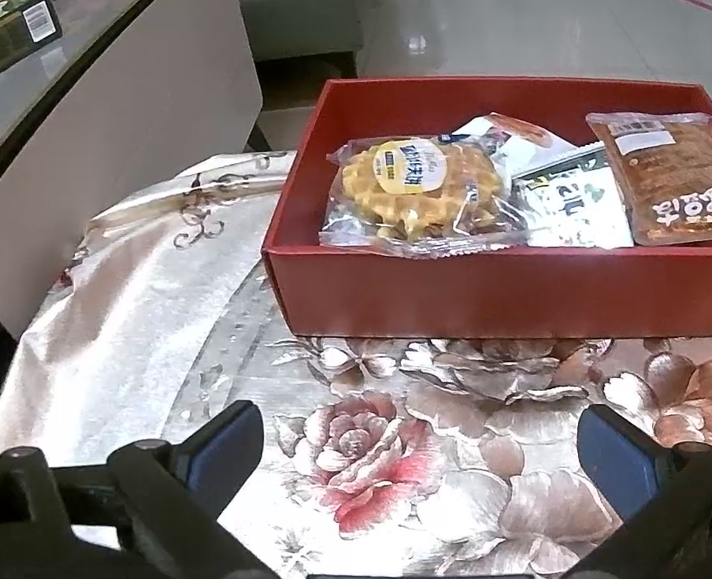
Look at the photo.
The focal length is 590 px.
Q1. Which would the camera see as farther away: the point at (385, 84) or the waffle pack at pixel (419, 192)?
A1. point at (385, 84)

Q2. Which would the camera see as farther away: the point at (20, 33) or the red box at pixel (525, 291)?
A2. point at (20, 33)

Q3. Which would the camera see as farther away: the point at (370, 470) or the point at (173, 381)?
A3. point at (173, 381)

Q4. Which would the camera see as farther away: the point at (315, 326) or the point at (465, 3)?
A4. point at (465, 3)

